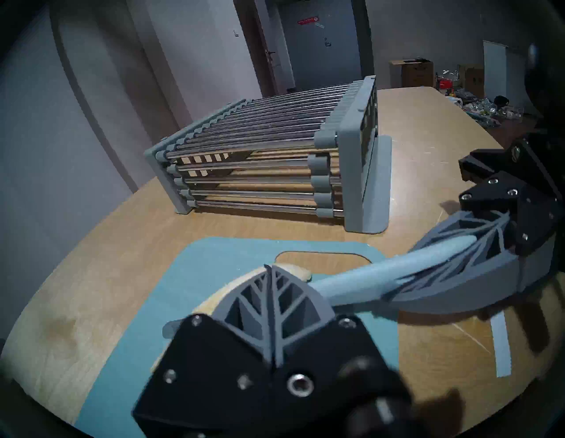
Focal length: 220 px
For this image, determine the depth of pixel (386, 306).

12 centimetres

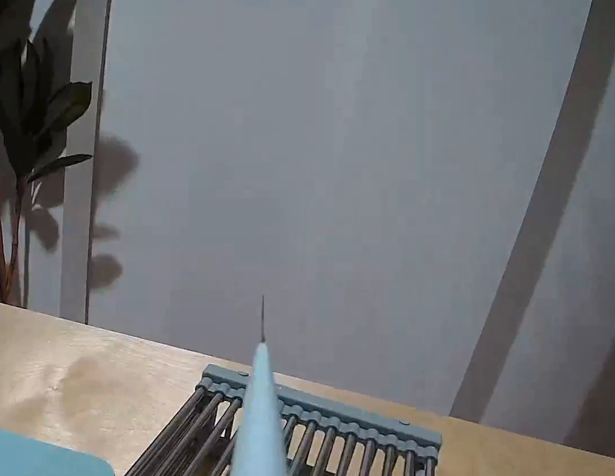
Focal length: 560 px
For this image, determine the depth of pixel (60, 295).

174 centimetres

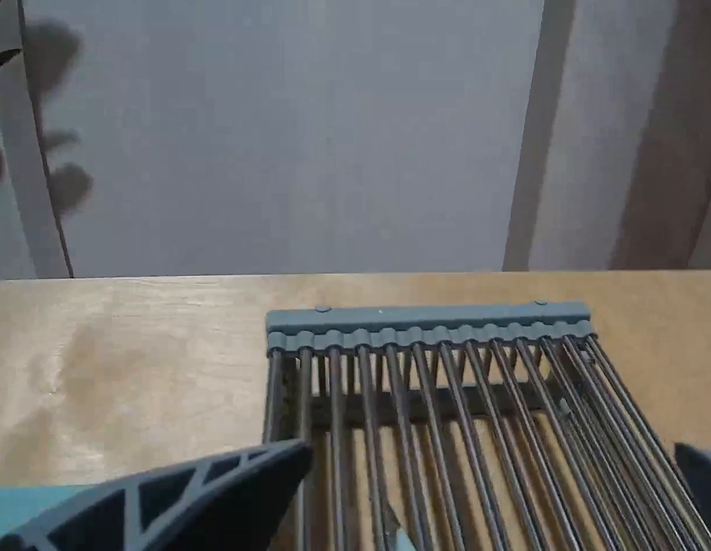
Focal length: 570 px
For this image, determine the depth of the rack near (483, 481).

25 centimetres

